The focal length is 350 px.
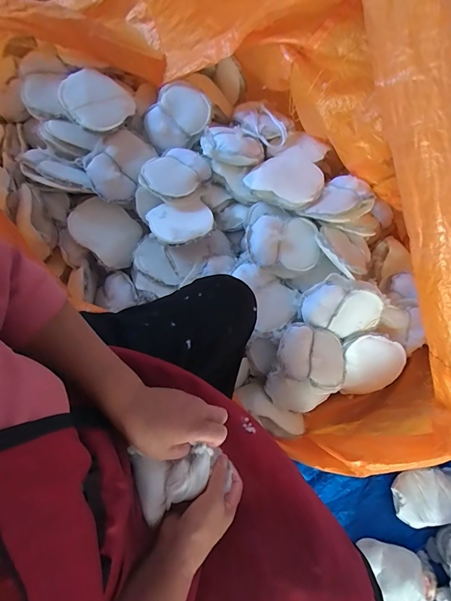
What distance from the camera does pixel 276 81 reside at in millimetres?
753

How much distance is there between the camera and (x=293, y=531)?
41.3 cm

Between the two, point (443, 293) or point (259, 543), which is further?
point (443, 293)

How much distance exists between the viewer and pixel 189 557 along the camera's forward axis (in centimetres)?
35.7

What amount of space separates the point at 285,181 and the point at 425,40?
0.351m

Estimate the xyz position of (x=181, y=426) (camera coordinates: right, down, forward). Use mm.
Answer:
(-50, 143, 386)

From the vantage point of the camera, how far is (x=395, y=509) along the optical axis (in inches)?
30.29

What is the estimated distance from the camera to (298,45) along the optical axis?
697mm

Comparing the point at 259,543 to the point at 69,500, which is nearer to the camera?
the point at 69,500

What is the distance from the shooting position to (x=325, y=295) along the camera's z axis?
2.486ft

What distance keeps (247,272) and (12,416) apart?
2.026 feet

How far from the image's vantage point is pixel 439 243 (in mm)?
540

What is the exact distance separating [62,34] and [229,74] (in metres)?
0.455

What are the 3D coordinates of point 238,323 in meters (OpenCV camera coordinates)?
(0.022, 0.040, 0.575)

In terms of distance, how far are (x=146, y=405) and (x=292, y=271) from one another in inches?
20.42

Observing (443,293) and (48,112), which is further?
(48,112)

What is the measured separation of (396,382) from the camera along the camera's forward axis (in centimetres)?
88.4

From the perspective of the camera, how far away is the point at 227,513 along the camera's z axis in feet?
1.342

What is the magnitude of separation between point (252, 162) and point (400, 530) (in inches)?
36.24

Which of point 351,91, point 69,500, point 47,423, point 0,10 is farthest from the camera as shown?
point 0,10

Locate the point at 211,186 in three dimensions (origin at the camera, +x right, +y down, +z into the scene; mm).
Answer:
(-35, -283, 880)

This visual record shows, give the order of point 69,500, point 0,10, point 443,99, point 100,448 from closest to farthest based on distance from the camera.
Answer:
point 69,500, point 100,448, point 443,99, point 0,10

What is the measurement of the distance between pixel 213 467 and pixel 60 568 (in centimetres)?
24.7
